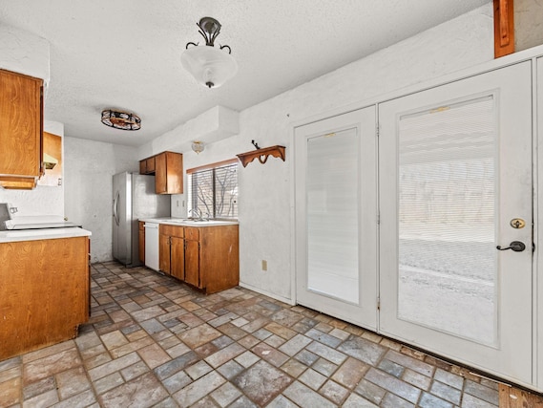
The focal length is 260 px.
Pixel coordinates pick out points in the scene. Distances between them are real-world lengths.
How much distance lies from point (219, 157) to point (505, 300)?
3501 mm

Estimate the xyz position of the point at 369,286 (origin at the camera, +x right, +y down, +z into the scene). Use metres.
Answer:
(0.85, 0.72, 2.26)

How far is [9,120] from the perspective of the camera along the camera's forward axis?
186cm

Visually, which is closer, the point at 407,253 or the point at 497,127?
the point at 497,127

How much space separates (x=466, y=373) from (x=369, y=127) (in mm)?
1911

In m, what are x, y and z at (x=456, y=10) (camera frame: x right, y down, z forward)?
(1.26, -1.32, 1.78)

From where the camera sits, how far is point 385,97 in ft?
7.10

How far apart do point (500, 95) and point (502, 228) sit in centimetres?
85

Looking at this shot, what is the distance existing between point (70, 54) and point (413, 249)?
3.31m

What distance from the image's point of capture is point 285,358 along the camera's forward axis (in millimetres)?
1878

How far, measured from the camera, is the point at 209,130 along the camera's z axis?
139 inches

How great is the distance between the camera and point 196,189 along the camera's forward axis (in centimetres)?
465

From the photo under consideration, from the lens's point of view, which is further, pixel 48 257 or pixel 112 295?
pixel 112 295

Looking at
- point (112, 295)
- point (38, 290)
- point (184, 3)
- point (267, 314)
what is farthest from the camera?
point (112, 295)

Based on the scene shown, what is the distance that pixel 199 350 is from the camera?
1.98 meters

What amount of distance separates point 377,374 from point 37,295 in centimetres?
259

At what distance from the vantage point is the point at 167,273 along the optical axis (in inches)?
155

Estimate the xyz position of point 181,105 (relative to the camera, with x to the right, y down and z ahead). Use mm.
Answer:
(-1187, -1294, 3368)

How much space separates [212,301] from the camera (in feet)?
9.77

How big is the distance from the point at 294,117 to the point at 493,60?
168 centimetres

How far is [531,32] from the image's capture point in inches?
63.3

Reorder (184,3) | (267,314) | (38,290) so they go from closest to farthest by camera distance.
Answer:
1. (184,3)
2. (38,290)
3. (267,314)

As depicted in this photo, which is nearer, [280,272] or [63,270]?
[63,270]
